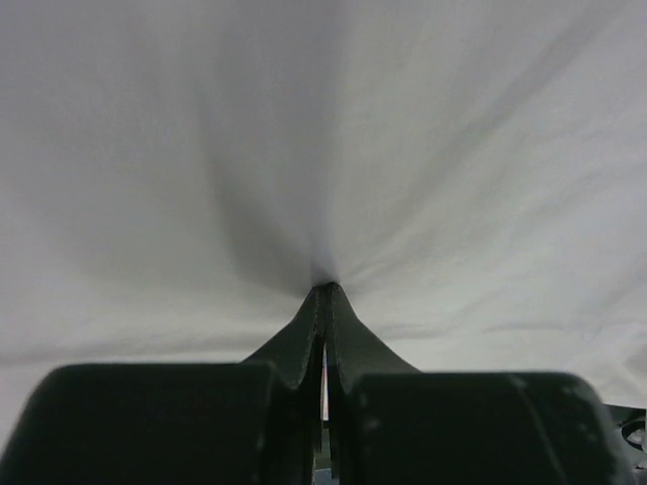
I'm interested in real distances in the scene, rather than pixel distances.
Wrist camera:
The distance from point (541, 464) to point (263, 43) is 8 cm.
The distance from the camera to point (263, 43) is 8 cm.
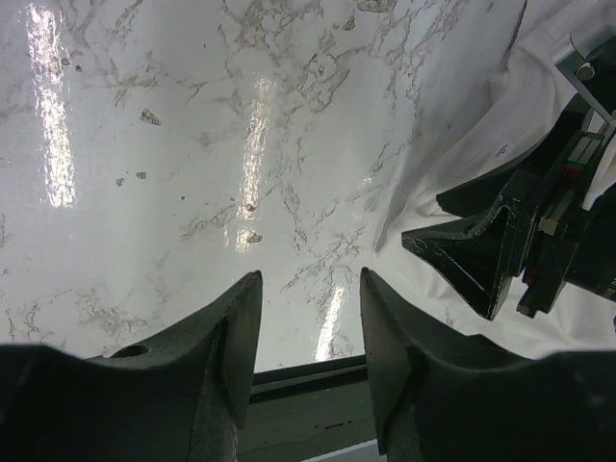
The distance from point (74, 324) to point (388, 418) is 24 cm.
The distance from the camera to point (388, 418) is 9 cm.
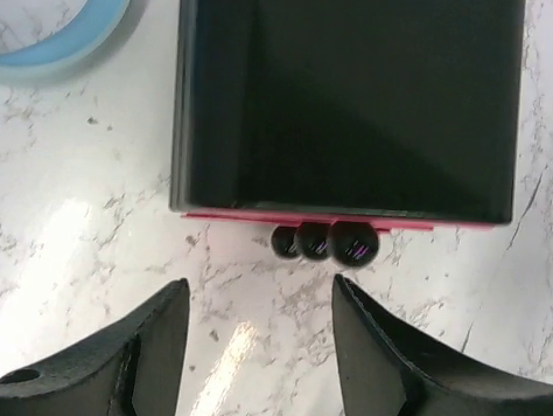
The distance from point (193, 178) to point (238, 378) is 24 cm.
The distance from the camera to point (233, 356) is 40 cm.
